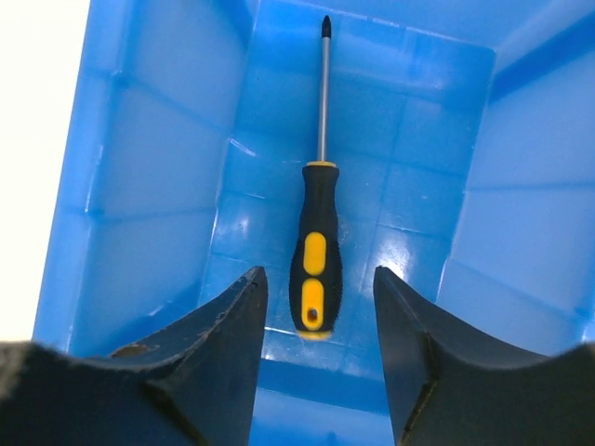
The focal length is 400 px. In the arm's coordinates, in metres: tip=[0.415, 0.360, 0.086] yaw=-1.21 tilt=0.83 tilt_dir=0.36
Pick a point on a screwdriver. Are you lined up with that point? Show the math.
Screwdriver: at (317, 274)
Spot straight below the gripper: (322, 260)
Gap right in the picture ~ -0.002 m
Gap up in the picture ~ -0.007 m
Picture right, in the arm's axes = (cos(yaw), sin(yaw)) = (cos(-1.21), sin(-1.21)) = (0.353, -0.936)
Picture up, in the arm's axes = (-sin(yaw), cos(yaw)) = (0.936, 0.353)
Move = gap right * picture right + gap up * picture up = -0.002 * (0.353, -0.936) + (-0.007) * (0.936, 0.353) = (-0.007, -0.001) m
Target = tip + move = (0.415, 0.360) + (-0.007, -0.001) = (0.408, 0.359) m
Length of the move = sqrt((-0.007)**2 + (-0.001)**2) = 0.007 m
Lined up (within 0.02 m)? 0.007 < 0.02, so yes
